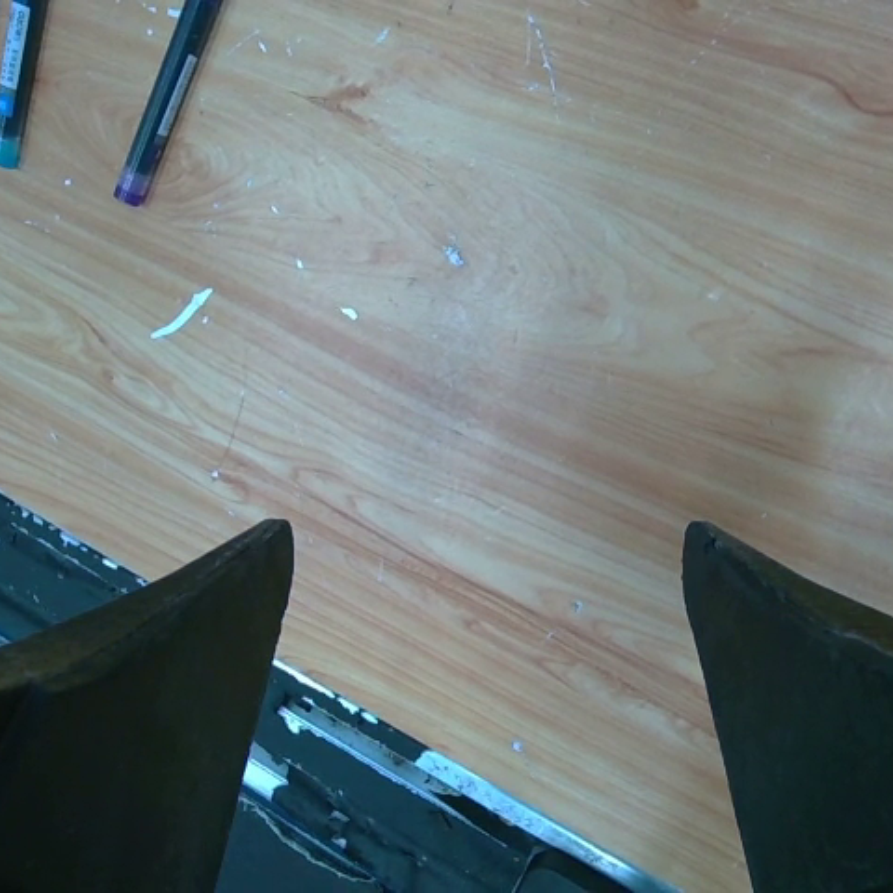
How far must the end effector move forward until its tips are level with the white scrap at x=196, y=302?
A: 13.4 centimetres
B: 6.0 centimetres
C: 9.0 centimetres
D: 4.1 centimetres
A

Which direction and how far sideways to align the fingertips with the dark purple pen at x=196, y=28?
A: 9.7 centimetres left
B: 9.7 centimetres right
A

From the wrist camera view, is the teal-ended pen at x=6, y=153 on the gripper's left side?
A: No
B: Yes
B

How much does the wrist need to advance for the fingertips to be even with the dark purple pen at x=196, y=28?
A: 18.9 centimetres
B: 8.8 centimetres
A

